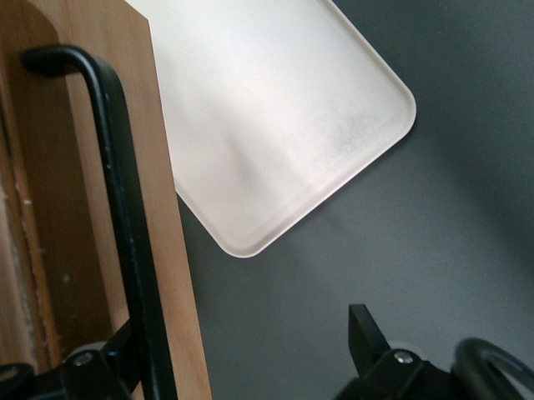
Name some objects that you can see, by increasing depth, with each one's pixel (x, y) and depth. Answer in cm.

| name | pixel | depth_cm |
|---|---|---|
| wooden drawer | [61, 292] | 12.2 |
| white plastic tray | [271, 107] | 36.2 |

